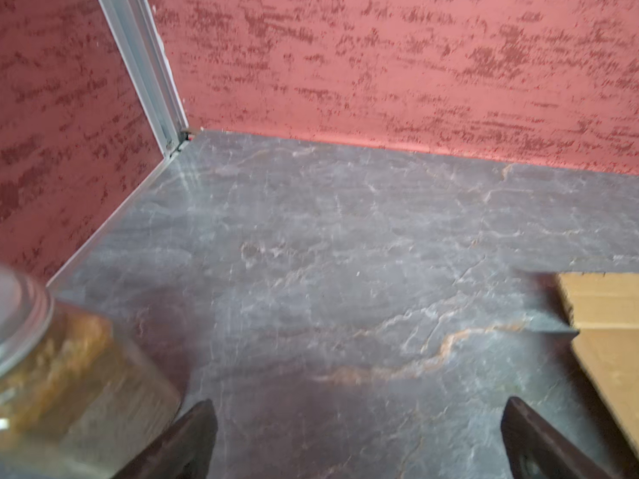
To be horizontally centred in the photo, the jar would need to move right.
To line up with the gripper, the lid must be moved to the right in this image.
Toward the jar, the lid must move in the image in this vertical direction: down.
